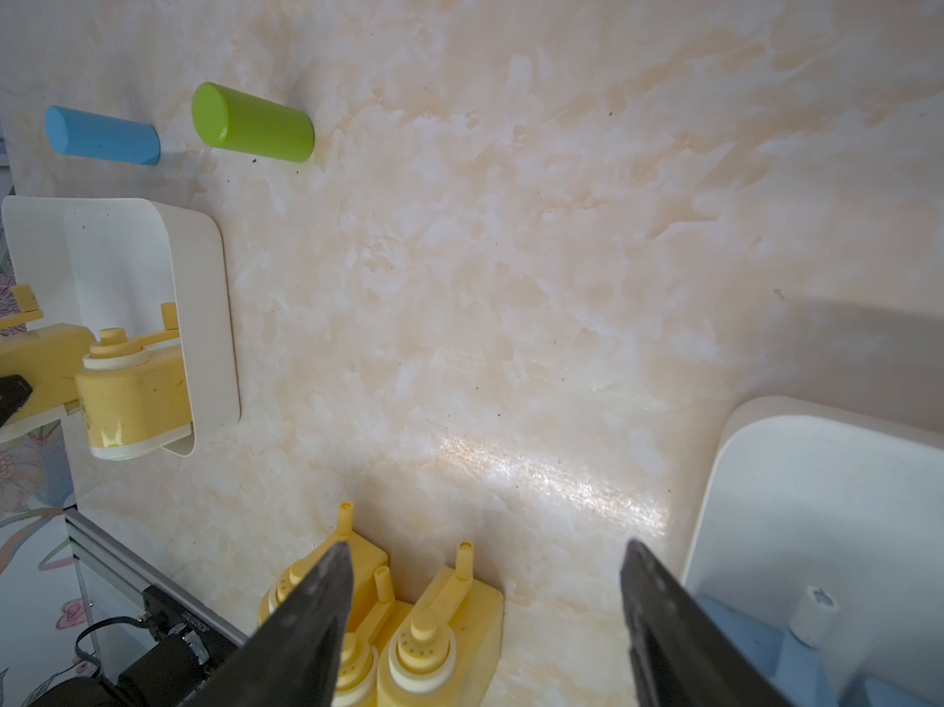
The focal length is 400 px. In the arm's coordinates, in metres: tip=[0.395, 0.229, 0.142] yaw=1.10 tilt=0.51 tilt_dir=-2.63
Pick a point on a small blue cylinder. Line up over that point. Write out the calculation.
Small blue cylinder: at (88, 135)
Spot straight below the gripper: (592, 402)
Error right in the picture ≈ -0.351 m
Error up in the picture ≈ 0.149 m
Picture right, in the arm's axes = (cos(yaw), sin(yaw)) = (cos(1.10), sin(1.10)) = (0.454, 0.891)
Picture up, in the arm's axes = (-sin(yaw), cos(yaw)) = (-0.891, 0.454)
Move = error right × picture right + error up × picture up = -0.351 × (0.454, 0.891) + 0.149 × (-0.891, 0.454) = (-0.292, -0.245) m
Goal = tip + move = (0.395, 0.229) + (-0.292, -0.245) = (0.103, -0.016) m
Length of the move = √((-0.292)² + (-0.245)²) = 0.381 m
Lined up already (within 0.02 m)? 0.381 ≥ 0.02, so no
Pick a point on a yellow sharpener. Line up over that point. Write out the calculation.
Yellow sharpener: at (43, 356)
Spot straight below the gripper: (592, 402)
Error right in the picture ≈ -0.359 m
Error up in the picture ≈ 0.006 m
Picture right, in the arm's axes = (cos(yaw), sin(yaw)) = (cos(1.10), sin(1.10)) = (0.454, 0.891)
Picture up, in the arm's axes = (-sin(yaw), cos(yaw)) = (-0.891, 0.454)
Move = error right × picture right + error up × picture up = -0.359 × (0.454, 0.891) + 0.006 × (-0.891, 0.454) = (-0.168, -0.317) m
Goal = tip + move = (0.395, 0.229) + (-0.168, -0.317) = (0.227, -0.088) m
Length of the move = √((-0.168)² + (-0.317)²) = 0.359 m
Lined up already (within 0.02 m)? 0.359 ≥ 0.02, so no
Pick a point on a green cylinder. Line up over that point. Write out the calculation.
Green cylinder: at (238, 123)
Spot straight below the gripper: (592, 402)
Error right in the picture ≈ -0.182 m
Error up in the picture ≈ 0.135 m
Picture right, in the arm's axes = (cos(yaw), sin(yaw)) = (cos(1.10), sin(1.10)) = (0.454, 0.891)
Picture up, in the arm's axes = (-sin(yaw), cos(yaw)) = (-0.891, 0.454)
Move = error right × picture right + error up × picture up = -0.182 × (0.454, 0.891) + 0.135 × (-0.891, 0.454) = (-0.203, -0.101) m
Goal = tip + move = (0.395, 0.229) + (-0.203, -0.101) = (0.192, 0.128) m
Length of the move = √((-0.203)² + (-0.101)²) = 0.227 m
Lined up already (within 0.02 m)? 0.227 ≥ 0.02, so no
